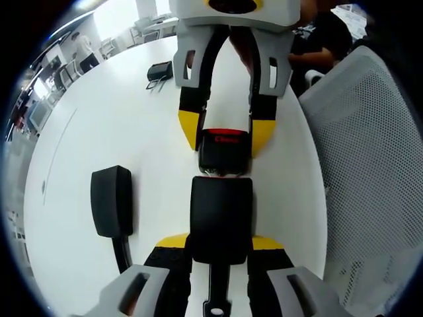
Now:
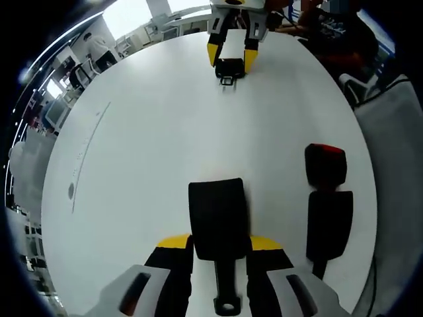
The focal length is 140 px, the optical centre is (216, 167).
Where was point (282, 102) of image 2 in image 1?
hidden
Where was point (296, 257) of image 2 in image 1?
hidden
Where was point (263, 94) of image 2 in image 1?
hidden
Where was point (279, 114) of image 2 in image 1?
hidden
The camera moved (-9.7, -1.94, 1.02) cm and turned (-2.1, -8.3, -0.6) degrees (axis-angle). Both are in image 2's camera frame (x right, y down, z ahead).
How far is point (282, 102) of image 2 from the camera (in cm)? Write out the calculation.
Match in image 1: hidden, so can't triangulate
Depth by eye ≈ 17.4 cm
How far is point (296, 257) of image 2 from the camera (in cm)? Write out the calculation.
Match in image 1: hidden, so can't triangulate
Depth by eye ≈ 10.9 cm
